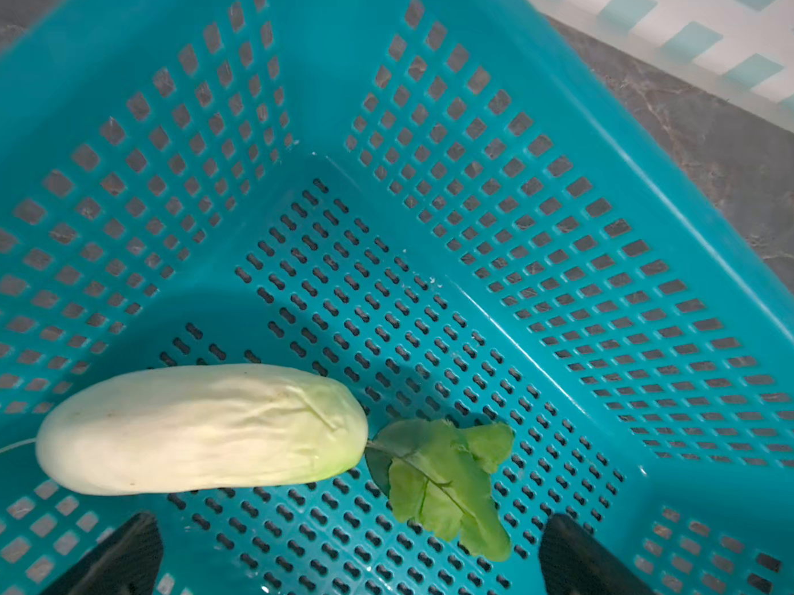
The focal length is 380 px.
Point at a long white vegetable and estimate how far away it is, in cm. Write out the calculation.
Pixel: (171, 429)
Endpoints: (36, 439), (364, 416)
Size in the image = √((364 - 36)² + (439 - 416)²) = 329 px
True size ≈ 12.6 cm
Distance from the camera = focal length · true size / size in the image = 380 · 12.6 / 329 = 14.6 cm
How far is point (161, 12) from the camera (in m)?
0.106
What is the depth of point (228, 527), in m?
0.190
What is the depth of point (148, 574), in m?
0.094
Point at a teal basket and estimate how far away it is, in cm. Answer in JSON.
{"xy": [349, 184], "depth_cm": 21.7}
